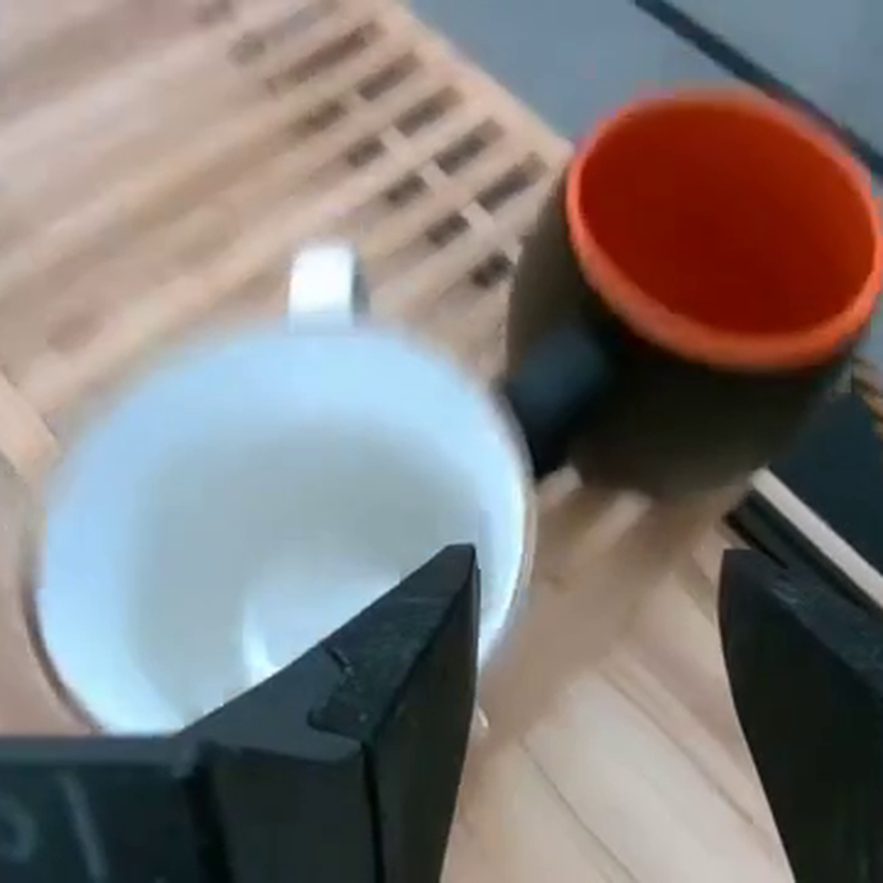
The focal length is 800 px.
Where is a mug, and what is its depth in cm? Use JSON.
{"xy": [705, 253], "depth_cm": 23.7}
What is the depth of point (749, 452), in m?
0.223
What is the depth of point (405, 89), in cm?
36.1
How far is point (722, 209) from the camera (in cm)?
22.9
